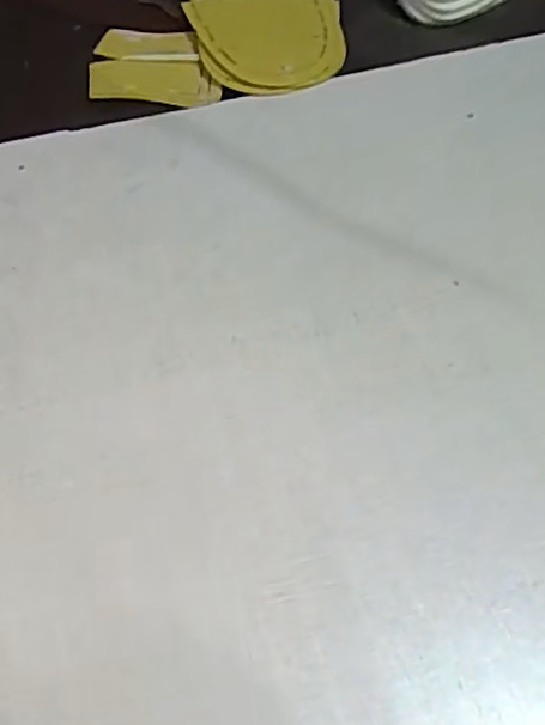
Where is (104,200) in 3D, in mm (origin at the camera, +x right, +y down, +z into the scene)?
(-91, -88, 359)

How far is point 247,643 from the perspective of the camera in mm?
229

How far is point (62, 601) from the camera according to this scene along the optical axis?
9.25 inches

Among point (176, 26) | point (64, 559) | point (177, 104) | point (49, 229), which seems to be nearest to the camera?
point (64, 559)

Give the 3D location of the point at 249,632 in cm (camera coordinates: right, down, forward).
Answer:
(-0.8, 9.1, 23.1)

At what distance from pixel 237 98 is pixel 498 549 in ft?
0.984

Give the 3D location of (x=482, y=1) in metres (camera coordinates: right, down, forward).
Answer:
(0.142, -0.248, 0.480)

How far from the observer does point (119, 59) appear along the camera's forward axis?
1.447ft

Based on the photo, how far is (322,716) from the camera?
0.716ft

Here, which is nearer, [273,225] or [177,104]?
[273,225]

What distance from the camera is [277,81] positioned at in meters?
0.419

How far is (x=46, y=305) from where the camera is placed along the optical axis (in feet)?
1.045

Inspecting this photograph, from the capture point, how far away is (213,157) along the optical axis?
379 millimetres

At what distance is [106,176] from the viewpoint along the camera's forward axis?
14.47 inches

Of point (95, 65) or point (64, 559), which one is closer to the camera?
point (64, 559)

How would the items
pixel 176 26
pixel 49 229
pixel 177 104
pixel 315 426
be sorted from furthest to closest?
1. pixel 176 26
2. pixel 177 104
3. pixel 49 229
4. pixel 315 426

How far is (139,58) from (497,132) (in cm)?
23.0

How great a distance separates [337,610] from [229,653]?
0.040 meters

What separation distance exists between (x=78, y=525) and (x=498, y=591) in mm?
153

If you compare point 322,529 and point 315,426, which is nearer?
point 322,529

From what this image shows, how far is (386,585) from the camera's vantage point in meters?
0.244

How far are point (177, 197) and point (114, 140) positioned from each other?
66mm

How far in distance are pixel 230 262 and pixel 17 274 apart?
10.6cm
